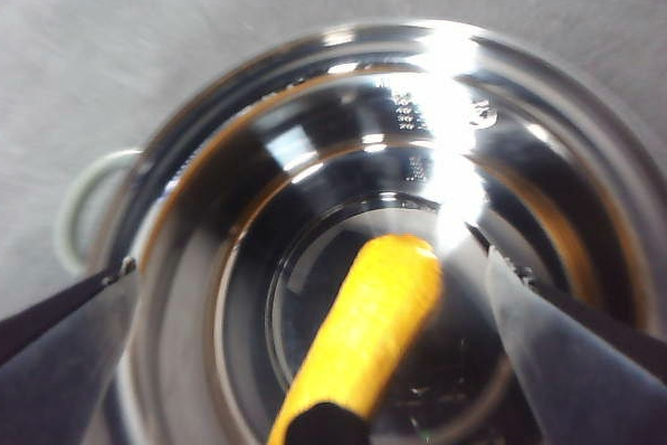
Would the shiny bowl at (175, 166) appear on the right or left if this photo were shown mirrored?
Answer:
right
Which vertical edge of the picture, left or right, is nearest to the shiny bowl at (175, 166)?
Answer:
left
